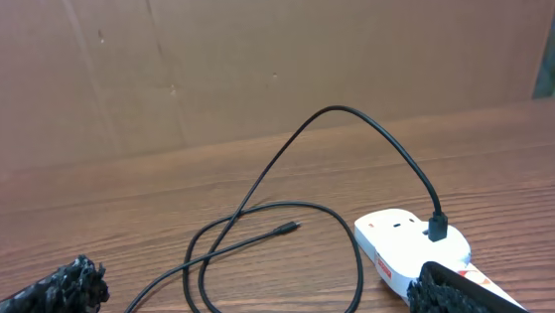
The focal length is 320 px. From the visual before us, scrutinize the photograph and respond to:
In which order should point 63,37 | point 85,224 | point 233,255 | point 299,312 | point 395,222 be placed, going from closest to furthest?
1. point 299,312
2. point 395,222
3. point 233,255
4. point 85,224
5. point 63,37

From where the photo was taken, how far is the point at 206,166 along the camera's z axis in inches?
21.78

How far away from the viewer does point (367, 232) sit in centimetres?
32.1

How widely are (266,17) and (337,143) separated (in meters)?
0.25

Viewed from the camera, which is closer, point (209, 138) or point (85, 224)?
point (85, 224)

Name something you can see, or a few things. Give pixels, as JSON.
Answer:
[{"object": "cable", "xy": [275, 234]}]

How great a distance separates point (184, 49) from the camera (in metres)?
0.57

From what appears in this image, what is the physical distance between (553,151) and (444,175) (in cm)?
15.9

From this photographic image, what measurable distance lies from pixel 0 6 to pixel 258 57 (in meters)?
0.45

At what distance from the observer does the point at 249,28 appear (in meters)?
0.56

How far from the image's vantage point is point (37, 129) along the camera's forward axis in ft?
2.02

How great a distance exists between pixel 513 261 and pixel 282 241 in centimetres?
21.8

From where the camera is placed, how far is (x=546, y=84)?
0.62 meters

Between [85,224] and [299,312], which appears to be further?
[85,224]

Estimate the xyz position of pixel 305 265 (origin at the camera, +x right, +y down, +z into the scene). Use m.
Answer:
(0.028, 0.111, 0.327)

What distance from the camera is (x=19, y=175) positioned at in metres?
0.63

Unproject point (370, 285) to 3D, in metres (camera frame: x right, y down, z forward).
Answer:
(0.085, 0.118, 0.296)

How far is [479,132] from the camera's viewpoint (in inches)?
20.86
